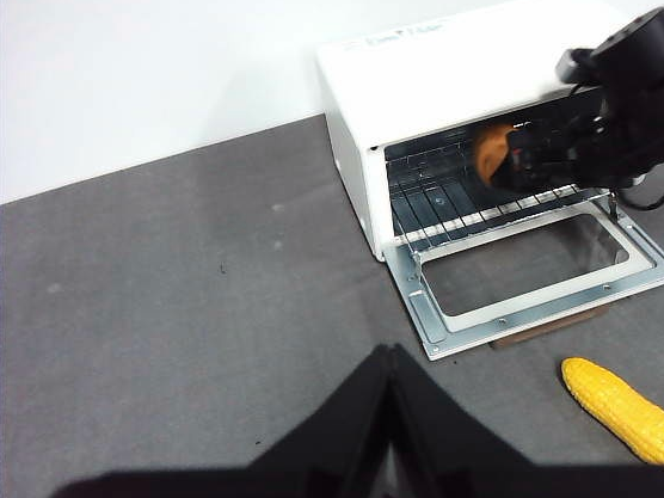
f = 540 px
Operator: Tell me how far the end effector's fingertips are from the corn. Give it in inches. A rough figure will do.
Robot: 17 in.
